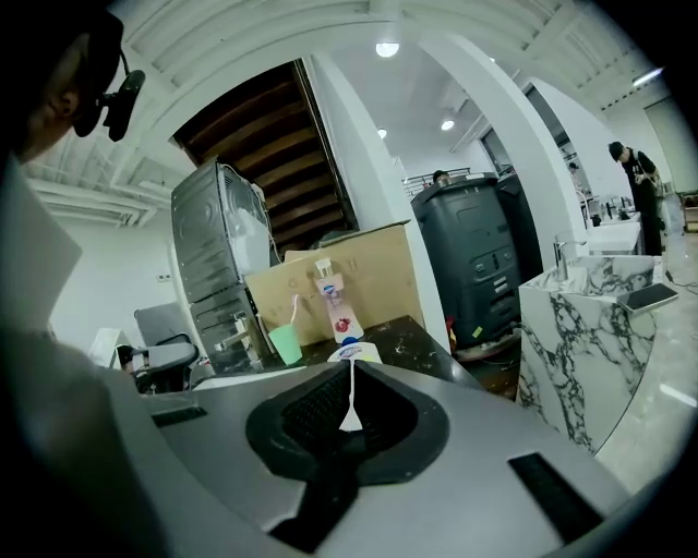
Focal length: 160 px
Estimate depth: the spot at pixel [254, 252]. 87.7 cm.
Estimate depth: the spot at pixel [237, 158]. 130.3 cm.
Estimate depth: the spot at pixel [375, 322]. 48.1 cm.
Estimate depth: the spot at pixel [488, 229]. 71.7 cm.
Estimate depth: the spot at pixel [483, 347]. 73.2 cm.
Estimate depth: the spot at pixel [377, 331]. 43.5 cm.
